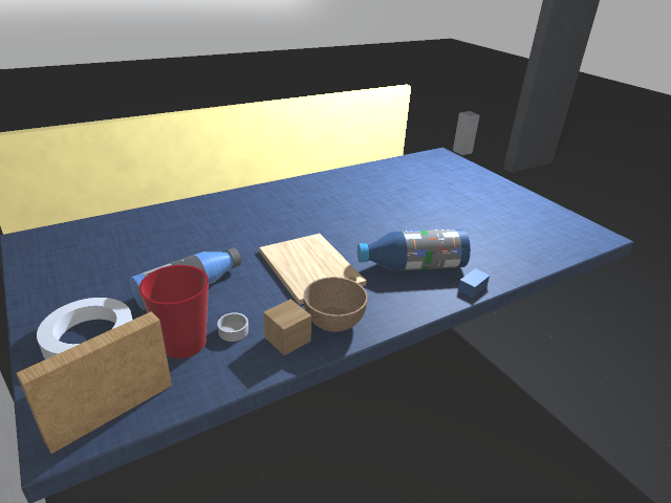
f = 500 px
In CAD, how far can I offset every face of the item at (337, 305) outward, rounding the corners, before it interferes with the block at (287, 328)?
approximately 0.006 metres
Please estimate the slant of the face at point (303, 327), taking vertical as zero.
approximately 0°
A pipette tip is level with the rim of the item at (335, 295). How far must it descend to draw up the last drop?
approximately 0.042 metres
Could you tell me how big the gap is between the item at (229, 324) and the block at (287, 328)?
approximately 0.024 metres
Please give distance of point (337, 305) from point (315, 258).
approximately 0.128 metres
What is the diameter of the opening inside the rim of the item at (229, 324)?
approximately 0.036 metres
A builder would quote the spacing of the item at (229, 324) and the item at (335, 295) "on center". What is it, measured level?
approximately 0.140 metres
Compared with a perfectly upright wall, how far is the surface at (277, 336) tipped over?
approximately 0°
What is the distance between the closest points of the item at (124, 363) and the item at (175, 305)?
approximately 0.021 metres
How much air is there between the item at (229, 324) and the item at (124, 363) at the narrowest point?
approximately 0.091 metres
